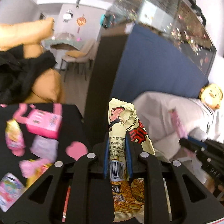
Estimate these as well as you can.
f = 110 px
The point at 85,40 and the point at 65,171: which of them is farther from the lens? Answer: the point at 85,40
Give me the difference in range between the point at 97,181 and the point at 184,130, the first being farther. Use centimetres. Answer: ~7.6 centimeters
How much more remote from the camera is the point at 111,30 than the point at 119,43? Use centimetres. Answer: ~9.1 centimeters
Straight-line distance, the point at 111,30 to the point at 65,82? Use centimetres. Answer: ~167.0 centimeters
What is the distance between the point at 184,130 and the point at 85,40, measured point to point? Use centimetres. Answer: ~245.1 centimeters
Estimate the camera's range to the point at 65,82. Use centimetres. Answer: ~186.4 centimeters
